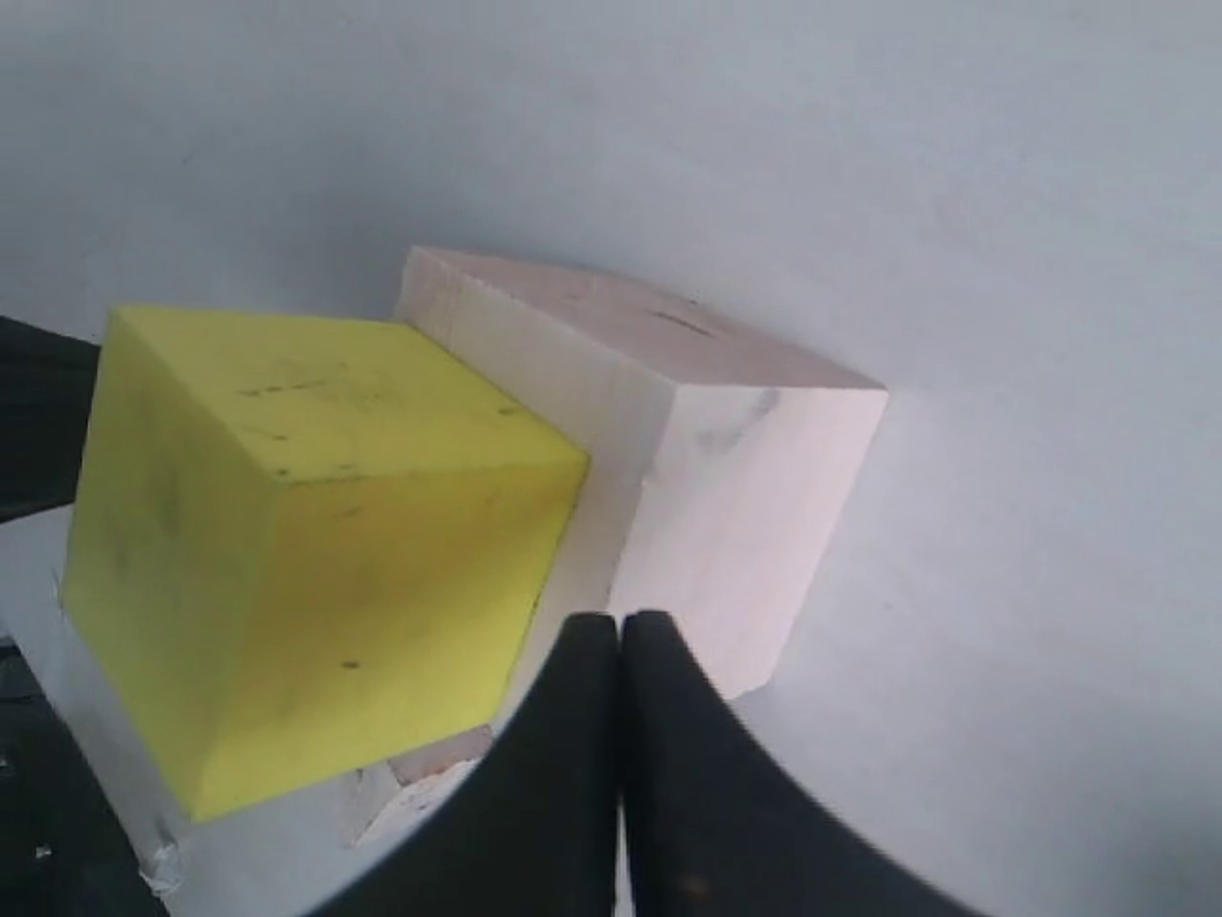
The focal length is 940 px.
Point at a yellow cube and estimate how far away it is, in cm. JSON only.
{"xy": [319, 520], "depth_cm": 12.8}
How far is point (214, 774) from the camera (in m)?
0.136
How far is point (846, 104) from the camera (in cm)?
22.3
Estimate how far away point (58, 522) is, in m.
0.562
